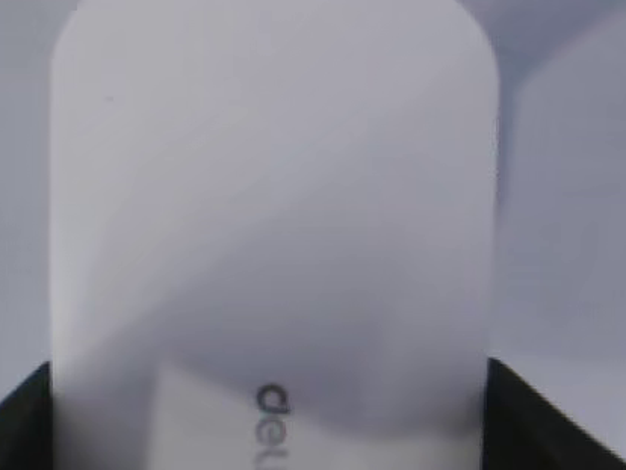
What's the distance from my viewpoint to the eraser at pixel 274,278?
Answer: around 106 millimeters
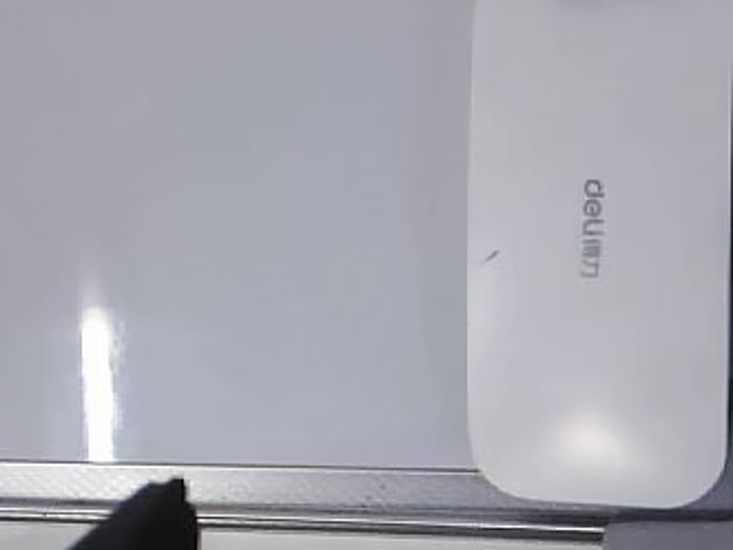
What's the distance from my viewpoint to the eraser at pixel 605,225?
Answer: around 276 millimeters
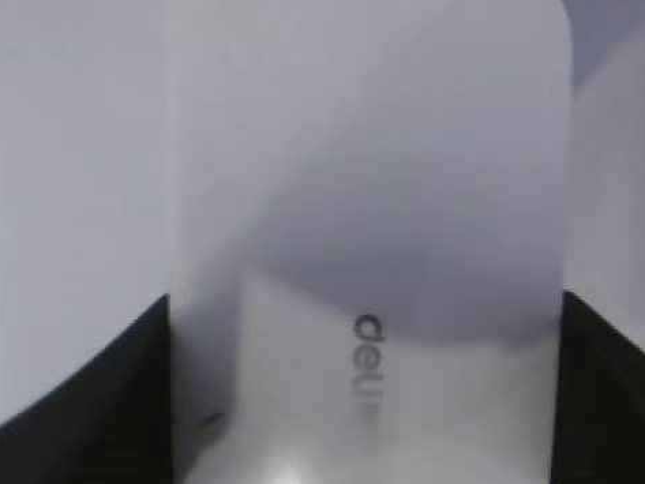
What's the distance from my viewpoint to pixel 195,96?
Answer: around 103 millimeters
